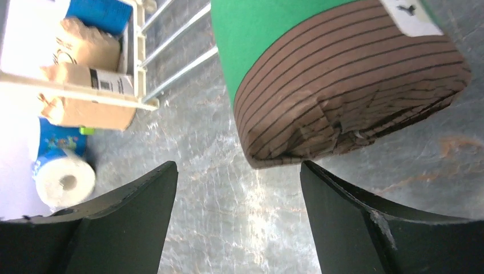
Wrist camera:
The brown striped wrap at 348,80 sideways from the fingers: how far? Around 1.5 inches right.
